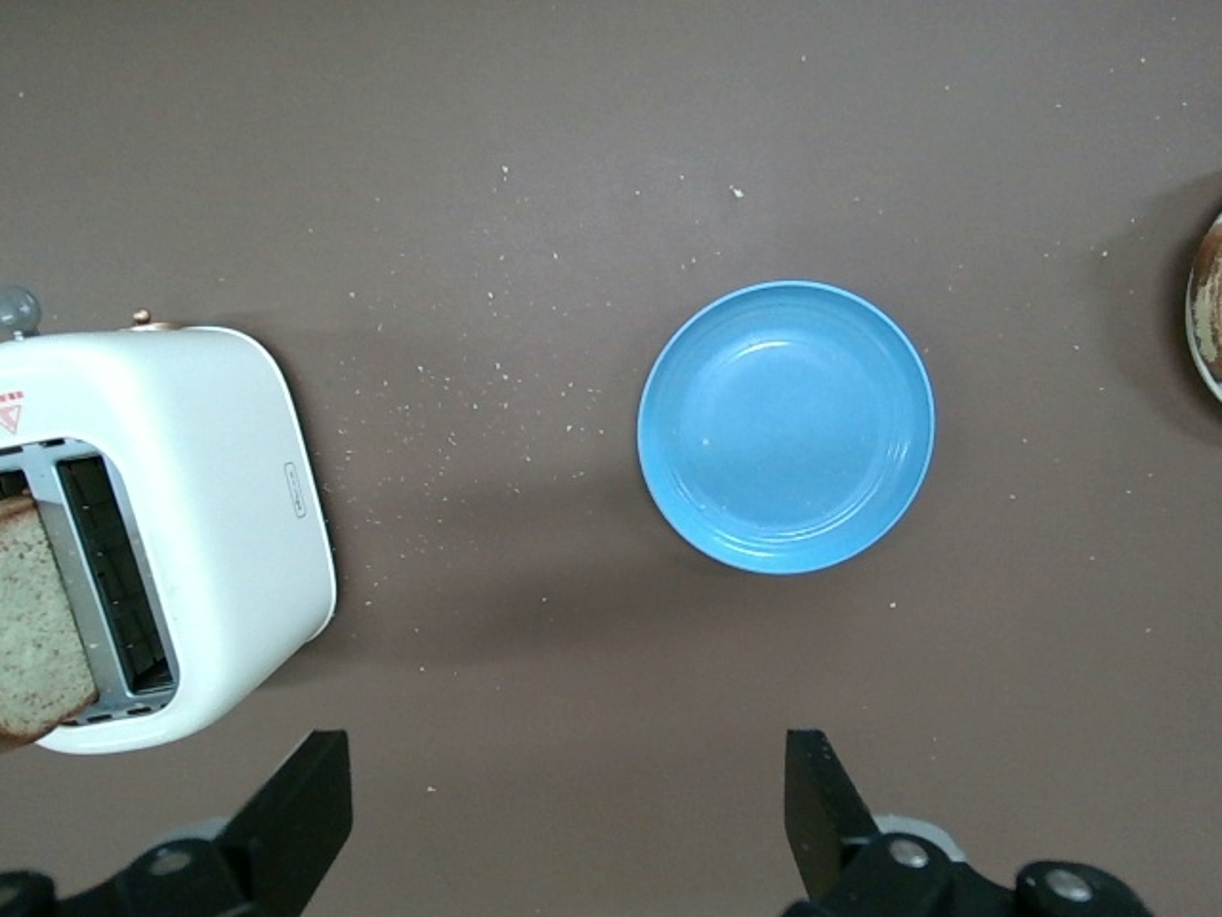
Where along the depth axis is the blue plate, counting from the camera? Roughly 510mm from the viewpoint.
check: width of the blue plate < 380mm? yes
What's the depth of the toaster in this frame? 365mm or so.
